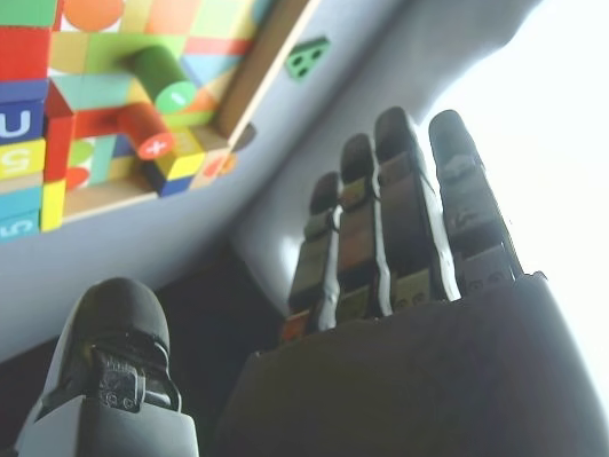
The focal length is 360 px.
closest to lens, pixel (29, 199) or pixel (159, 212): pixel (29, 199)
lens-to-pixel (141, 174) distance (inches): 13.1
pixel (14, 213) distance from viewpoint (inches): 8.9
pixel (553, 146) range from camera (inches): 13.9
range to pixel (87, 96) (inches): 9.1
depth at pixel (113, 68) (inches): 8.9
